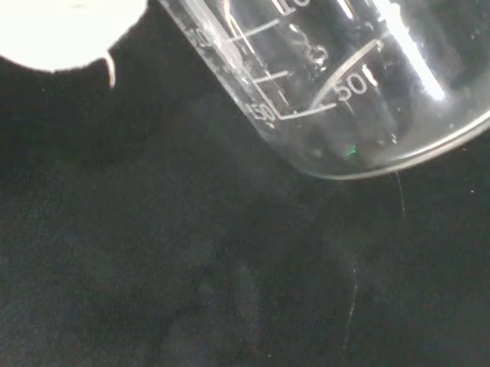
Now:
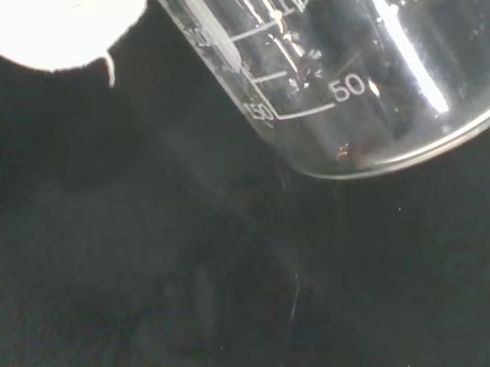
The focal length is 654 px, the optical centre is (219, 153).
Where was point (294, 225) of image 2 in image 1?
[348, 211]
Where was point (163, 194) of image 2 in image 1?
[193, 175]
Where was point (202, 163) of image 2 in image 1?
[237, 139]
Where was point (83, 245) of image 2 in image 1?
[102, 234]
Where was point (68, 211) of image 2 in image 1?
[83, 196]
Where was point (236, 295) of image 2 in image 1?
[284, 293]
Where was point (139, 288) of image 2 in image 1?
[169, 284]
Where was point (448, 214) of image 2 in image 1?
out of view
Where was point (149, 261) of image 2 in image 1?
[180, 253]
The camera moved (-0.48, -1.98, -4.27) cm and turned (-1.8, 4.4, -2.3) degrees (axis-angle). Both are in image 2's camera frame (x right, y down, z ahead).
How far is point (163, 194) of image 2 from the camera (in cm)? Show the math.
In image 1: (193, 175)
Lens distortion: small
With the camera's turn undone = (193, 175) rotated by (1.8, -4.4, 2.3) degrees = (142, 152)
Parallax in y = 152 - 194 = -42 px
Pixels from centre = 152 - 153 = -1 px
Depth = (focal length * move down - pixels from centre * move ahead) / parallax = (654 * (-1.98) - (-1) * (-4.27)) / (-42) = (-1294.92 - 4.27) / (-42) = -1299.19 / (-42) = 30.9 cm
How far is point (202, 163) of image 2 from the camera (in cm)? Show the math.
In image 1: (237, 139)
Lens distortion: small
With the camera's turn undone = (237, 139) rotated by (1.8, -4.4, 2.3) degrees = (188, 118)
Parallax in y = 118 - 163 = -45 px
Pixels from centre = 118 - 153 = -35 px
Depth = (focal length * move down - pixels from centre * move ahead) / parallax = (654 * (-1.98) - (-35) * (-4.27)) / (-45) = (-1294.92 - 149.45) / (-45) = -1444.37 / (-45) = 32.1 cm
